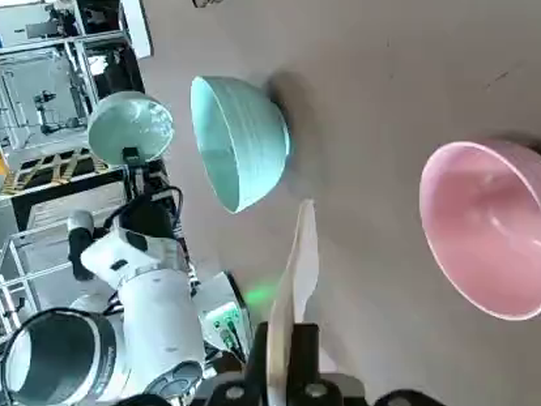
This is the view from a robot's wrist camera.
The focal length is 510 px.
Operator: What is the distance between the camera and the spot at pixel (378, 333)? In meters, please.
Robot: 0.633 m
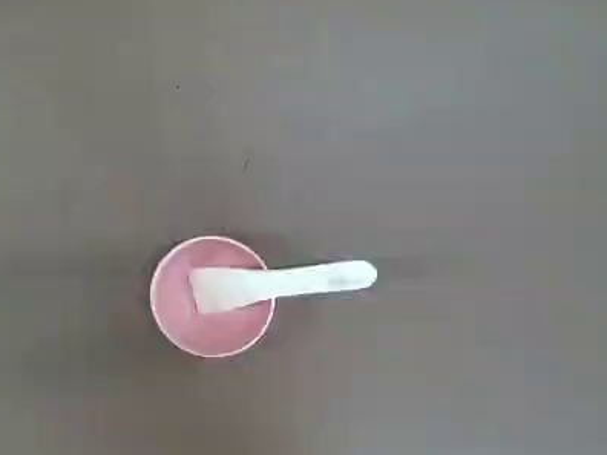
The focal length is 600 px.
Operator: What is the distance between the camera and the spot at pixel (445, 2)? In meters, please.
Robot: 0.592 m
